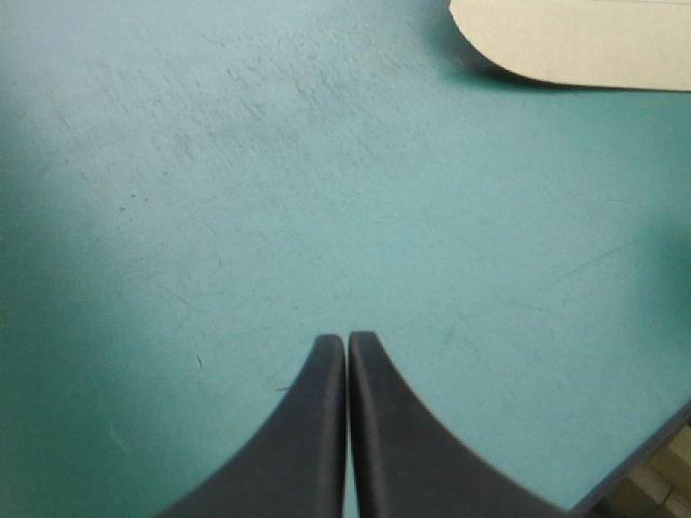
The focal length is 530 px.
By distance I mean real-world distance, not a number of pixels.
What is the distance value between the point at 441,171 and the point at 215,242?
0.179 meters

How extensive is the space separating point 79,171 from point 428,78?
11.91 inches

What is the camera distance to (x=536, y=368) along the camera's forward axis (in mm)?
316

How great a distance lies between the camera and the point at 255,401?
29.6 cm

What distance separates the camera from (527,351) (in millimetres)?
322

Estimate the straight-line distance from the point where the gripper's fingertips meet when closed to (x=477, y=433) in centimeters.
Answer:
20.0

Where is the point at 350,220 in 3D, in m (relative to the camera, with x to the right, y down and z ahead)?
(0.006, -0.008, 0.379)

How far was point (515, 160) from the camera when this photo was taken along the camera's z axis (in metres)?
0.426

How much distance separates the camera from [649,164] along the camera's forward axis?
16.90 inches

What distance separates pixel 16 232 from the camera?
14.20 inches

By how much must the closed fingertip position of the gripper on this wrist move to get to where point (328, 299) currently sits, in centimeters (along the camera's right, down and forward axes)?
(-1.0, 1.1, 21.8)

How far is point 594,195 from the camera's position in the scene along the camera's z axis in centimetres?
40.5

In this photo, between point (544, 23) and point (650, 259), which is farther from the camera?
point (544, 23)

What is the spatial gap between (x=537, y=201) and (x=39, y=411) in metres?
0.347

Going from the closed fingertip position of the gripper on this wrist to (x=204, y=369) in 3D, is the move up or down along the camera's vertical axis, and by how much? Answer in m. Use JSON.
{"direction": "down", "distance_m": 0.047}

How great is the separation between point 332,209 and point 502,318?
13.8 cm

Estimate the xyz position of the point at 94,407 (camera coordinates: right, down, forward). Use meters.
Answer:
(-0.133, 0.095, 0.290)

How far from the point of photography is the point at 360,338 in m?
0.113

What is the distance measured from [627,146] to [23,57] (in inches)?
20.73

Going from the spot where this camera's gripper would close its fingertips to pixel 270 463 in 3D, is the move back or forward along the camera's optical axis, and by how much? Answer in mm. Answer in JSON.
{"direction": "back", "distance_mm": 50}

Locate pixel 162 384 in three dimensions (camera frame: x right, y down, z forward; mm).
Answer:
(-99, 85, 299)

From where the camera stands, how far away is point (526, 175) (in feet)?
1.365

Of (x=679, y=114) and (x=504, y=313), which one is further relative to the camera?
(x=679, y=114)

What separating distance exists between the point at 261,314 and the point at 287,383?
48 mm
